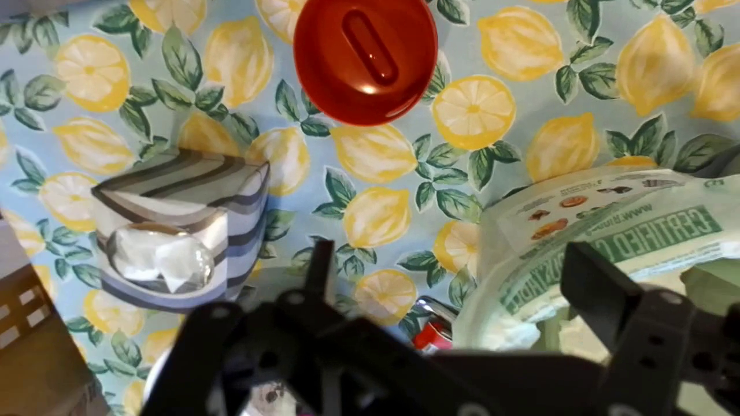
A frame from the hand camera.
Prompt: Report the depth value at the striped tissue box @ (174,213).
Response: About 0.334 m

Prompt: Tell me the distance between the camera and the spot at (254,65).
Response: About 0.417 m

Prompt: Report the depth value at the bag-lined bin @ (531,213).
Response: About 0.373 m

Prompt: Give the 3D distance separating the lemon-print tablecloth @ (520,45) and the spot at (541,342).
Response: About 0.269 m

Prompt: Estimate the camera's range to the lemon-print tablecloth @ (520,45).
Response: About 0.397 m

